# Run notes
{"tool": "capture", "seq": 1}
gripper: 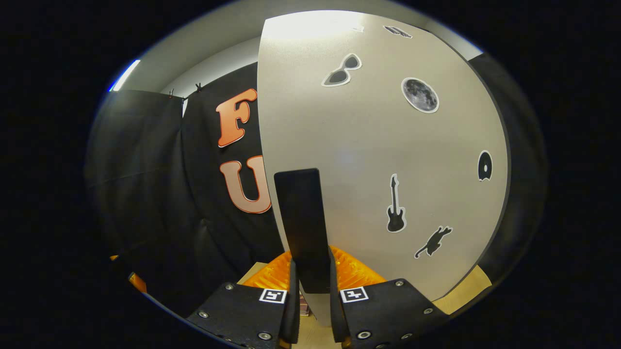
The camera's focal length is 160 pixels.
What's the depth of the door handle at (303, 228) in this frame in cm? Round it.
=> It's 11 cm away.
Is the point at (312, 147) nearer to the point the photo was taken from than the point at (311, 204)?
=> no
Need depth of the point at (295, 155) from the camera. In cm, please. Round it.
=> The camera is 13 cm from the point at (295, 155).
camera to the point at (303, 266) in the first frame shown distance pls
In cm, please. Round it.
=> I'd say 11 cm.
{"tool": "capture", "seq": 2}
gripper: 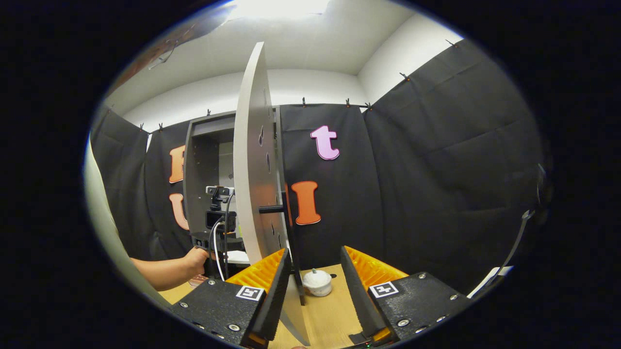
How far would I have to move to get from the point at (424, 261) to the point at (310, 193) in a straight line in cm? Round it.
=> I'd say 70 cm.
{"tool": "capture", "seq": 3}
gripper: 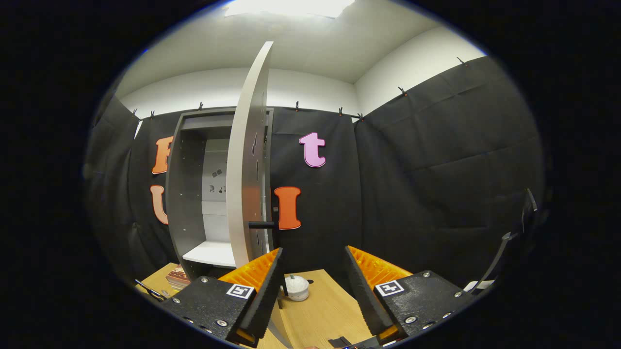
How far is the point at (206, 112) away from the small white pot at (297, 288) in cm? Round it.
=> Estimated: 76 cm.
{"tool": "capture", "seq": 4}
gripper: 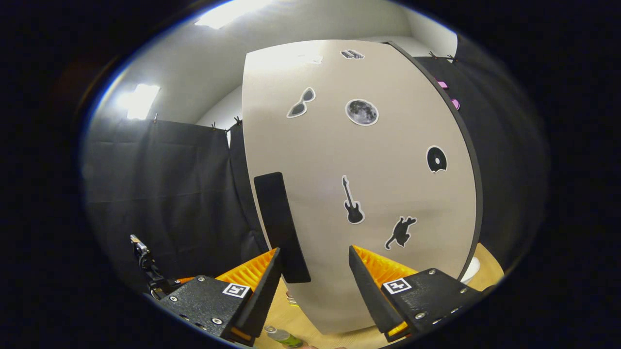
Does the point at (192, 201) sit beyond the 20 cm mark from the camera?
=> yes
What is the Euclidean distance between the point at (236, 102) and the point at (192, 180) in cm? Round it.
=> Best guess: 152 cm.
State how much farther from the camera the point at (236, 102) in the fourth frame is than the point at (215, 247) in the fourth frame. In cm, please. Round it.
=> My estimate is 97 cm.
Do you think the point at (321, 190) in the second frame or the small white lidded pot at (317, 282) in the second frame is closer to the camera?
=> The nearer one is the small white lidded pot at (317, 282) in the second frame.
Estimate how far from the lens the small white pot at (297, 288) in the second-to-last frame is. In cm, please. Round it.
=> It's about 43 cm away.
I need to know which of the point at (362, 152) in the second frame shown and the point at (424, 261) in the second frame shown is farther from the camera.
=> Farther: the point at (362, 152) in the second frame shown
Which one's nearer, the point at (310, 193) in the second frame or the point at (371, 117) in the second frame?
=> It looks like the point at (310, 193) in the second frame is nearer.
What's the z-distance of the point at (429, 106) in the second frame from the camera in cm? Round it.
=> The point at (429, 106) in the second frame sits about 48 cm away.
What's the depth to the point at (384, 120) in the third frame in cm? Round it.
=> Somewhere near 76 cm.
